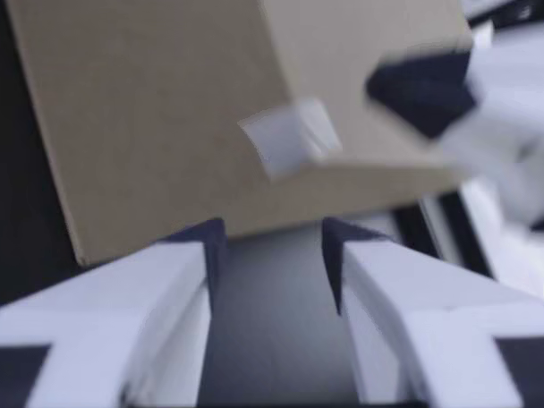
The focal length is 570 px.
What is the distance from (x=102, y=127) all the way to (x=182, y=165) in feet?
0.14

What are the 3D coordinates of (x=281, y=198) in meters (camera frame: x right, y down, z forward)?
(0.004, -0.003, 0.252)

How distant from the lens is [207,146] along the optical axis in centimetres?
20.4

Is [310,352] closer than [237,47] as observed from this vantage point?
No

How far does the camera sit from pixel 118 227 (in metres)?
0.23

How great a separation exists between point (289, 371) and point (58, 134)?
0.19 m

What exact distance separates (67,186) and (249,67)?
0.344ft

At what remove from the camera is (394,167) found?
25.9cm

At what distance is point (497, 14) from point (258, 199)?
0.55m

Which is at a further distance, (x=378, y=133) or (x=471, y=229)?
(x=471, y=229)

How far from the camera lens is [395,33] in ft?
1.02

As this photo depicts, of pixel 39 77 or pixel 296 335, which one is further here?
pixel 296 335

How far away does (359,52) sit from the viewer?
0.25 metres

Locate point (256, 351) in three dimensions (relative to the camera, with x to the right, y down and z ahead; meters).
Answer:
(-0.009, 0.084, 0.325)

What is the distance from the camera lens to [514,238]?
88.4 cm

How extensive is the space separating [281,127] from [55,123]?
11.3cm

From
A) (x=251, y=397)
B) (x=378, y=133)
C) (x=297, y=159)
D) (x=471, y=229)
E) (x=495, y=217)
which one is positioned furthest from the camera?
(x=495, y=217)

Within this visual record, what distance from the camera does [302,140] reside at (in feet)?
0.61

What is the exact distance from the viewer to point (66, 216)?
0.25 metres

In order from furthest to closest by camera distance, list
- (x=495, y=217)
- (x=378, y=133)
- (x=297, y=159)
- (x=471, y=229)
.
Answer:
(x=495, y=217) → (x=471, y=229) → (x=378, y=133) → (x=297, y=159)

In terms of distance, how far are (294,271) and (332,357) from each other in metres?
0.06

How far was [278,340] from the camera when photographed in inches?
13.52

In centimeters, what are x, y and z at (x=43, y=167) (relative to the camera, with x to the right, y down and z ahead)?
(-9.7, -1.6, 24.6)
